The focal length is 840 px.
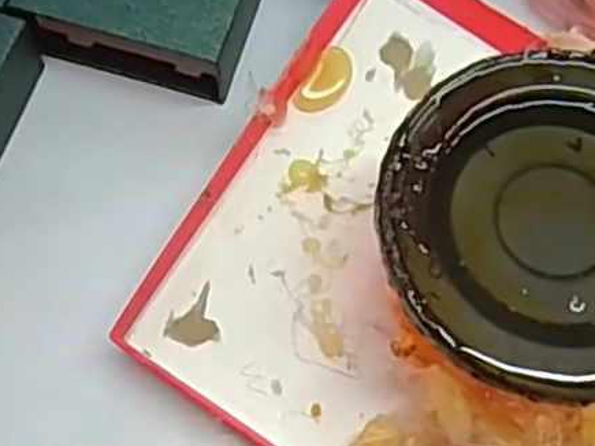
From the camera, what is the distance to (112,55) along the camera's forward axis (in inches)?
14.99

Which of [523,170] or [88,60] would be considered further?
[88,60]

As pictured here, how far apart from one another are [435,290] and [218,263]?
0.106m

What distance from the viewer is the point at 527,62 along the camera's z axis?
0.945ft

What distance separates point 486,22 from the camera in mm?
365

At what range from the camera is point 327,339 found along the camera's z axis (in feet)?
1.087

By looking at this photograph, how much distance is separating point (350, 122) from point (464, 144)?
83 mm

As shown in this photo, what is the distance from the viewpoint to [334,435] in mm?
319

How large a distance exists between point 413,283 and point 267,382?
89 millimetres

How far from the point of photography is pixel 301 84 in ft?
1.160

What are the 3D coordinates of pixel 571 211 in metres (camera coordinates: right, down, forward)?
(0.090, -0.004, 0.281)

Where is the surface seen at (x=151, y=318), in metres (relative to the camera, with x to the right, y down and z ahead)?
(-0.057, 0.037, 0.328)

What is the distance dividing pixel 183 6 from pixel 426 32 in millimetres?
105

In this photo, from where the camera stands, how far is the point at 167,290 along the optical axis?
0.332m

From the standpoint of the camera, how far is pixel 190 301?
33.2cm

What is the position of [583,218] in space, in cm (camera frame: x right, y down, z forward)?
(9.4, -0.2, 28.0)

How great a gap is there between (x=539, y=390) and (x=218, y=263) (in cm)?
13.7

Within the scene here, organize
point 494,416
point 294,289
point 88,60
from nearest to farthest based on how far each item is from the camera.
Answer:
point 494,416, point 294,289, point 88,60

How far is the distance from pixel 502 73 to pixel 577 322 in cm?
8.6

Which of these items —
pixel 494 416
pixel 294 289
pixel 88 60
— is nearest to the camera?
pixel 494 416

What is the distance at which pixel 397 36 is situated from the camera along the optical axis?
0.367 m
